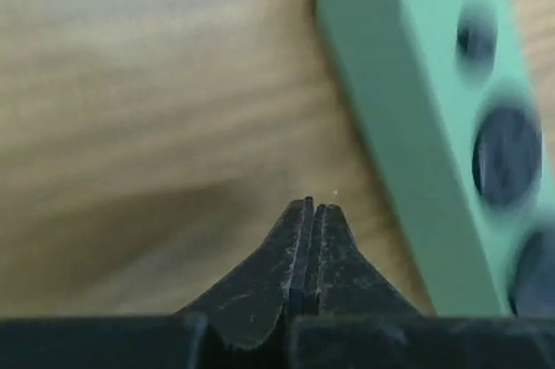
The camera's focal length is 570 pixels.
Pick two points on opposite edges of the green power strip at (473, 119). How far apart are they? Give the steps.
Actual size ≈ 5.1 cm
Edge pixels: (367, 146), (534, 104)
Size in pixels = √((534 - 367)² + (146 - 104)²) = 172 px
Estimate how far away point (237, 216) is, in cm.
16.4
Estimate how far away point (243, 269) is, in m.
0.098
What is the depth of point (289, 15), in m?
0.155
